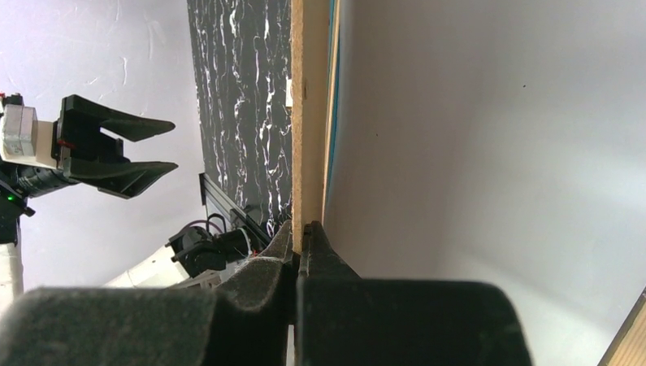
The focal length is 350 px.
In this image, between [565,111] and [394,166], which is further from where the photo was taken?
[394,166]

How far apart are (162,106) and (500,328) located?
2.974ft

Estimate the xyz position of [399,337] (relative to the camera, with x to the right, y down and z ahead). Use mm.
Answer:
(7, 13, 30)

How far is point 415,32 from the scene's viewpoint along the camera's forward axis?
290mm

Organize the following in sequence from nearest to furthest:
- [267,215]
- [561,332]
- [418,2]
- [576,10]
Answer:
[576,10] → [561,332] → [418,2] → [267,215]

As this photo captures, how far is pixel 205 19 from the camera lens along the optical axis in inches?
27.32

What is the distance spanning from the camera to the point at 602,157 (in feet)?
0.669

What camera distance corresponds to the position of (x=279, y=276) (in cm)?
8.4

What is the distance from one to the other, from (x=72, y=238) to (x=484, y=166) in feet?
2.965

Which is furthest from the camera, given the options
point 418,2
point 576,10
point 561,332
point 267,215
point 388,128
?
point 267,215

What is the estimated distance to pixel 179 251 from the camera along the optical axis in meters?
0.632

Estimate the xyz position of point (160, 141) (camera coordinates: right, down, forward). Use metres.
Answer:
(-0.395, -0.099, 0.849)

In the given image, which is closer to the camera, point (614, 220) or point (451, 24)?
point (614, 220)

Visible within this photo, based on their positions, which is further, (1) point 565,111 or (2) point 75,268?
(2) point 75,268

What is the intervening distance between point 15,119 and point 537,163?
0.471 m

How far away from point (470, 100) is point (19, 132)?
0.427m

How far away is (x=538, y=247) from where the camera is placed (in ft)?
0.802

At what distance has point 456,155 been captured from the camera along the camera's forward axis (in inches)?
11.20

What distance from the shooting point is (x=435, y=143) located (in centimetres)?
29.8

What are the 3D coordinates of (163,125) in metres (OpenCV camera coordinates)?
(-0.218, -0.078, 0.478)

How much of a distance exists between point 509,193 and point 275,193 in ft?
1.283

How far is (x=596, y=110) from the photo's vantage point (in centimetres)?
20.2

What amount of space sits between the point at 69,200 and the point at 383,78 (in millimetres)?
783
